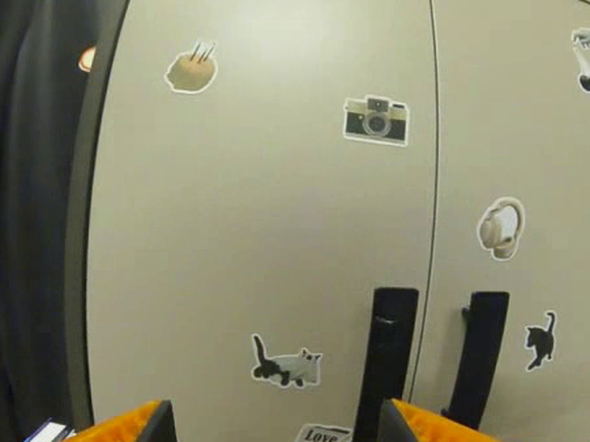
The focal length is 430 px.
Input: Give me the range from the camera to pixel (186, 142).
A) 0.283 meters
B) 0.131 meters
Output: A) 0.283 meters
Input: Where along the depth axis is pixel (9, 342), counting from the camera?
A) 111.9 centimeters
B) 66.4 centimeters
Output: B) 66.4 centimeters
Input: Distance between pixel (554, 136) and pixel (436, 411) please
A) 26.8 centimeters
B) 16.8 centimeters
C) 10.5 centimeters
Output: A) 26.8 centimeters
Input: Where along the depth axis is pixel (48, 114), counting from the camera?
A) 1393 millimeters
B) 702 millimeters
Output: B) 702 millimeters
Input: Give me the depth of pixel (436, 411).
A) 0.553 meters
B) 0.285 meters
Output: B) 0.285 meters
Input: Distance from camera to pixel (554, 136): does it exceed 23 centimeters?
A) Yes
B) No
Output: A) Yes
